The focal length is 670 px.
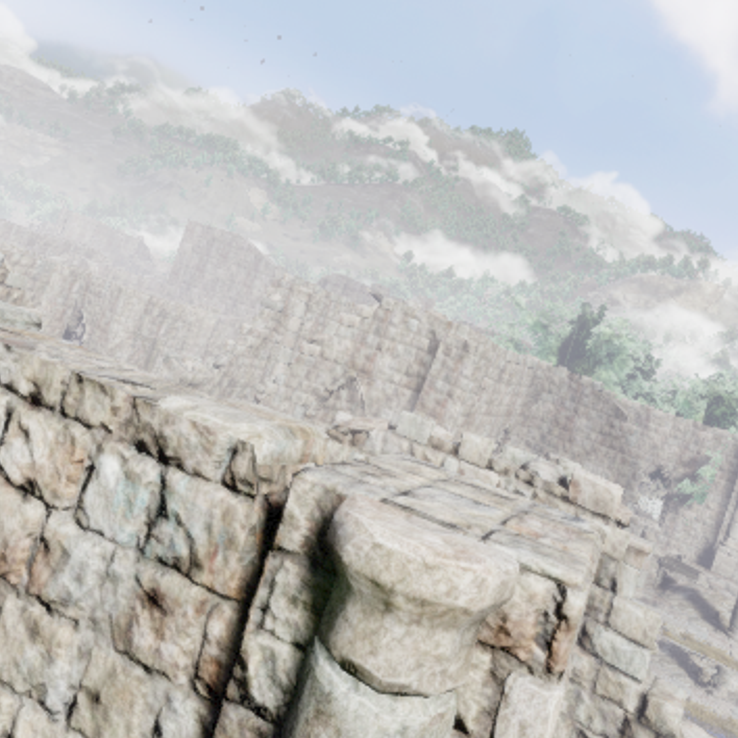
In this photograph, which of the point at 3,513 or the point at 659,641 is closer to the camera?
the point at 3,513

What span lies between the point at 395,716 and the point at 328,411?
19.7 metres

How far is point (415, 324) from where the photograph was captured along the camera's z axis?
20.9m

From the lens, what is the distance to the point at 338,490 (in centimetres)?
293

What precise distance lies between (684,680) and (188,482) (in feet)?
62.7

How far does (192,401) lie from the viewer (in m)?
3.65

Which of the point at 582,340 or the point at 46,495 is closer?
the point at 46,495

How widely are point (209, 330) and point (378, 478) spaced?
35.2 metres

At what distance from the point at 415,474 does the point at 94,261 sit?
2131 inches

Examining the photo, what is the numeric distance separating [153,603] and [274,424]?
1038 mm

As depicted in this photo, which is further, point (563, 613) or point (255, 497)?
point (255, 497)

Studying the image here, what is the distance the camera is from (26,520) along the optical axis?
392cm

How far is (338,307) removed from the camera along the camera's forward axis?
31.8 m

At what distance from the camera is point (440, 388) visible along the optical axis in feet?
65.7

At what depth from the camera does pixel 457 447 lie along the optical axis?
9842 mm

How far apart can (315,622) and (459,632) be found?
677mm

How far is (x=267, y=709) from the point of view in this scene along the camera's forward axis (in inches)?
118

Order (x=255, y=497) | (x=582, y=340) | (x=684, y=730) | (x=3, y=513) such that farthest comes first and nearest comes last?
1. (x=582, y=340)
2. (x=684, y=730)
3. (x=3, y=513)
4. (x=255, y=497)

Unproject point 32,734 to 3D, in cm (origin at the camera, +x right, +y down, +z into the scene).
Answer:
(-171, 186, 380)

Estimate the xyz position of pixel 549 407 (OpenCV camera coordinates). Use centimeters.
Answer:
(790, 161, 2871)

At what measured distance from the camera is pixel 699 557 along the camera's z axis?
34.1m

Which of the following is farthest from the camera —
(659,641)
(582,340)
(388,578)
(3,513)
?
(582,340)

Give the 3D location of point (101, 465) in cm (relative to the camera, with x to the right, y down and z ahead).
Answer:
(-140, 50, 374)
